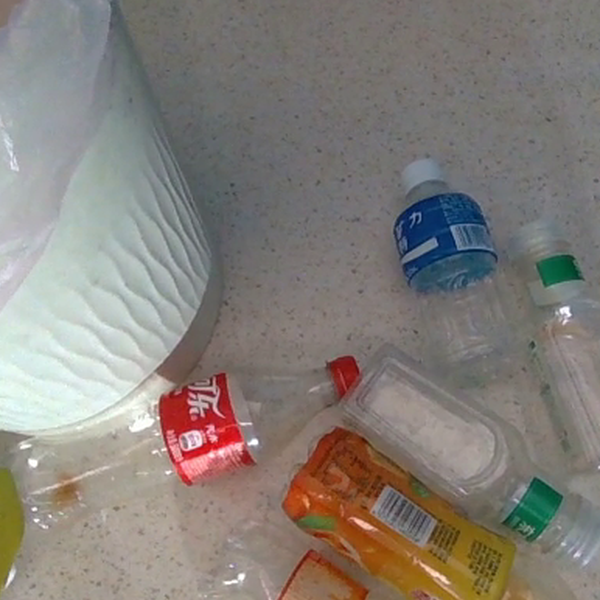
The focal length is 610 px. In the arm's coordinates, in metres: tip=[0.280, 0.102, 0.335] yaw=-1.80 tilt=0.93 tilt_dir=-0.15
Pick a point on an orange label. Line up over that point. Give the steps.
Orange label: pixel (348, 498)
Going straight down, the gripper lands at: (372, 551)
Offset right in the image ≈ -0.011 m
Offset up in the image ≈ 0.027 m
Image right, in the arm's axes = (cos(yaw), sin(yaw)) = (cos(-1.80), sin(-1.80)) = (-0.227, -0.974)
Image up, in the arm's axes = (-sin(yaw), cos(yaw)) = (0.974, -0.227)
Move = offset right × image right + offset up × image up = -0.011 × (-0.227, -0.974) + 0.027 × (0.974, -0.227) = (0.029, 0.005) m
New position = tip + move = (0.280, 0.102) + (0.029, 0.005) = (0.309, 0.107) m
Length of the move = √(0.029² + 0.005²) = 0.029 m
Lined up to begin with (within 0.02 m)? 0.029 ≥ 0.02, so no
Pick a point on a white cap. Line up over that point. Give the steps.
White cap: pixel (425, 170)
Going straight down, the gripper lands at: (372, 551)
Offset right in the image ≈ 0.050 m
Offset up in the image ≈ 0.247 m
Image right, in the arm's axes = (cos(yaw), sin(yaw)) = (cos(-1.80), sin(-1.80)) = (-0.227, -0.974)
Image up, in the arm's axes = (-sin(yaw), cos(yaw)) = (0.974, -0.227)
Move = offset right × image right + offset up × image up = 0.050 × (-0.227, -0.974) + 0.247 × (0.974, -0.227) = (0.229, -0.105) m
New position = tip + move = (0.280, 0.102) + (0.229, -0.105) = (0.509, -0.003) m
Length of the move = √(0.229² + (-0.105)²) = 0.252 m
Lined up to begin with (within 0.02 m)? 0.252 ≥ 0.02, so no
